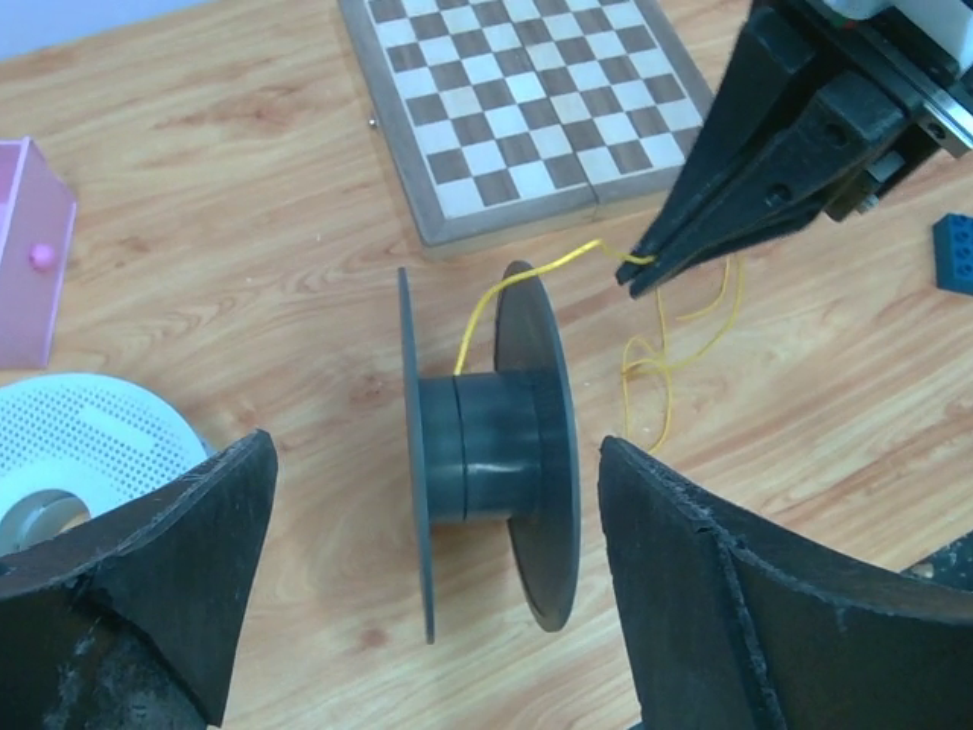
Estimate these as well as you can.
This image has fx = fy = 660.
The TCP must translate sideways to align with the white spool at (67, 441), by 22.2 cm to the left.
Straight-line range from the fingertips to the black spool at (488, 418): 18.0 cm.
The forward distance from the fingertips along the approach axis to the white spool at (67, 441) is 13.1 cm.
